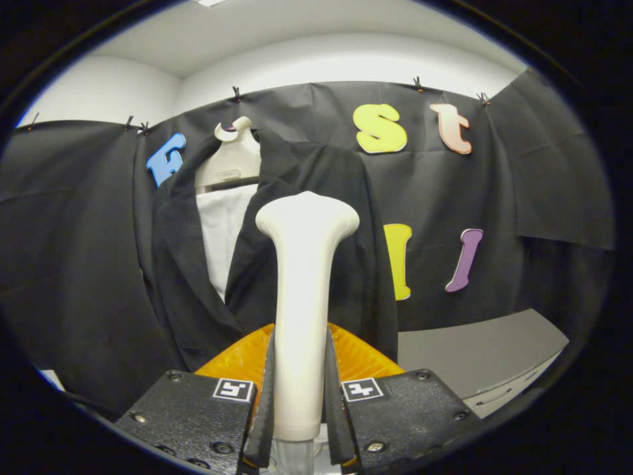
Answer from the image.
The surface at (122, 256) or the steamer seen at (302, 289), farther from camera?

the surface at (122, 256)

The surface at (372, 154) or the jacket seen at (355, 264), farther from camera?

the surface at (372, 154)

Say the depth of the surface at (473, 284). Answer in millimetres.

~666 mm

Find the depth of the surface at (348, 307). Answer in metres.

~0.263 m

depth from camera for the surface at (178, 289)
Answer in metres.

~0.292 m

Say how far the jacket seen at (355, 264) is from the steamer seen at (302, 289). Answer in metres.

~0.155 m

